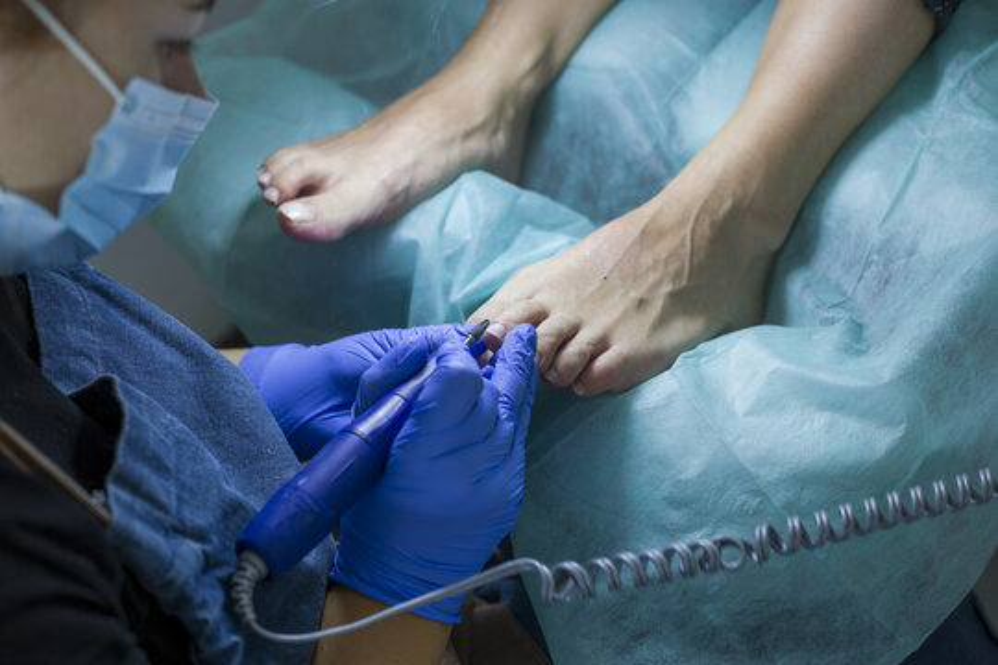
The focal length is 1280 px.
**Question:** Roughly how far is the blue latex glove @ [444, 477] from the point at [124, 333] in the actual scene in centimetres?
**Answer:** 21.6

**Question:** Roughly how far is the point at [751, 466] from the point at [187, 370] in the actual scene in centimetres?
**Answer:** 36.7

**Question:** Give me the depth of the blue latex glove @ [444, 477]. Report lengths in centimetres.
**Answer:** 78.6

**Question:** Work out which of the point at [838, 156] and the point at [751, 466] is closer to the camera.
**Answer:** point at [751, 466]

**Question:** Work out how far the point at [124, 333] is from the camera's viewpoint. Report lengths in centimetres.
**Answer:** 78.7

